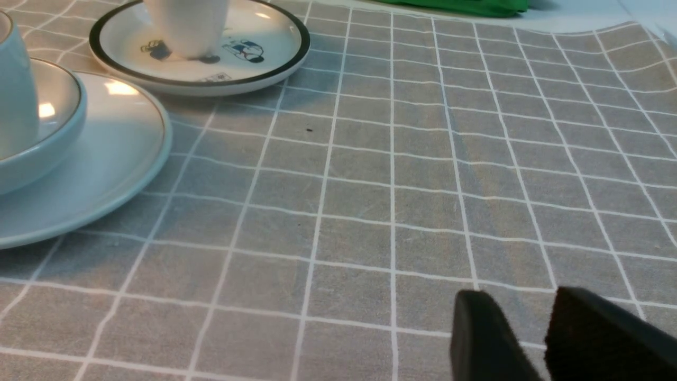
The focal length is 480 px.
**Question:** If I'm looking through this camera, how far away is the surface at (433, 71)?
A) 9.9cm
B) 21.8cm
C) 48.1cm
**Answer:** C

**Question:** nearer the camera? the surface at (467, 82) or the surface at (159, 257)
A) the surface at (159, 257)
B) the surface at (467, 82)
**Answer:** A

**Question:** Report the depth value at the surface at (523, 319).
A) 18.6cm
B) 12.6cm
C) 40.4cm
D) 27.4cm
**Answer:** D

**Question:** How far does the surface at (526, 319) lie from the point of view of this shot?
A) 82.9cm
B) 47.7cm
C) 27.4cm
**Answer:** C

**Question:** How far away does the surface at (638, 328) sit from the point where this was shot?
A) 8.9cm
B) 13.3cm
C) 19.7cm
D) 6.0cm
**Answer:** A

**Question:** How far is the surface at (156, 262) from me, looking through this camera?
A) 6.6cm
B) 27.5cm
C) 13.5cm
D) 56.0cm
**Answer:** B

